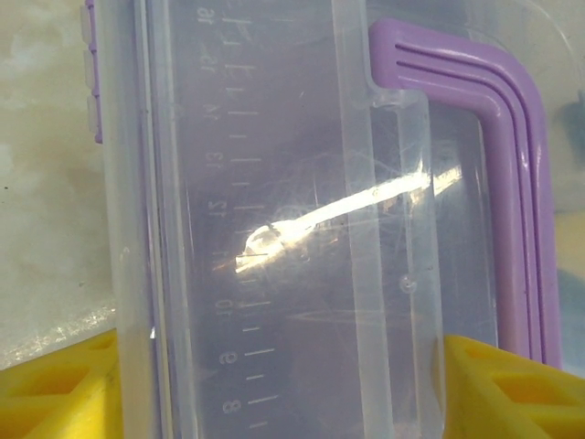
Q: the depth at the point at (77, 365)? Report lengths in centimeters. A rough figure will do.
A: 7 centimeters
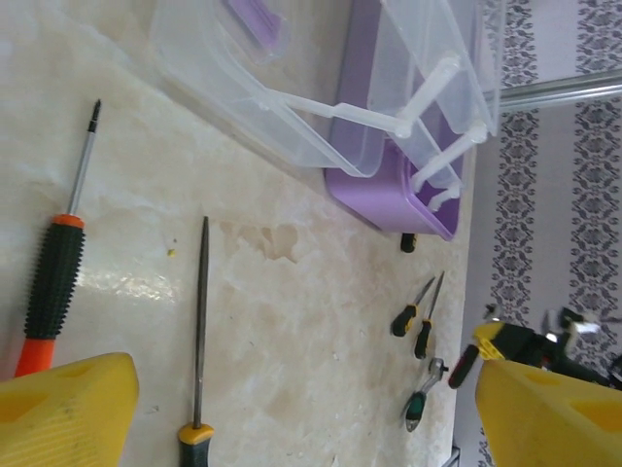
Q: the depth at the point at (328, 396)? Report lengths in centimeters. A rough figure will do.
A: 32 centimeters
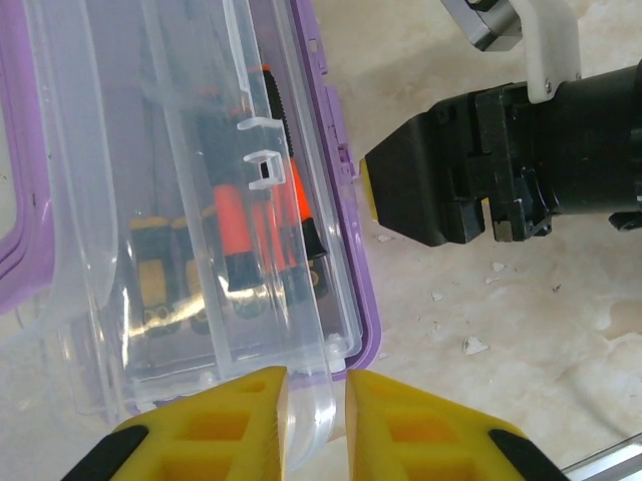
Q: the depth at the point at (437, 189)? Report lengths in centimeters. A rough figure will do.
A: 17 centimeters
